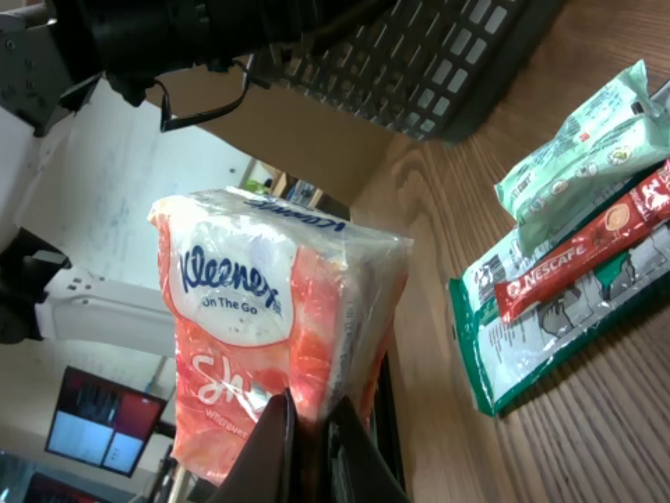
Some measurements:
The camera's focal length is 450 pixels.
[request] Camera distance of the spot at pixel (6, 185)?
[reply] 13.1 inches
[request] Of the spot at pixel (281, 417) and the spot at pixel (74, 431), is the latter farther from the camera? Yes or no?
[reply] yes
[request] Distance of the spot at pixel (437, 352) from camera < 9 inches? Yes or no?
[reply] no
[request] depth from camera for the spot at pixel (556, 436)
[reply] 10.9 inches
[request] How far is the spot at pixel (342, 231) from me, looking through this camera?
[reply] 3.9 inches
[request] I need to know: is the spot at pixel (221, 249) over 2 inches from the camera? Yes or no?
[reply] yes
[request] What's the straight distance from the spot at pixel (342, 231) over to the spot at pixel (6, 185)?
[reply] 13.8 inches
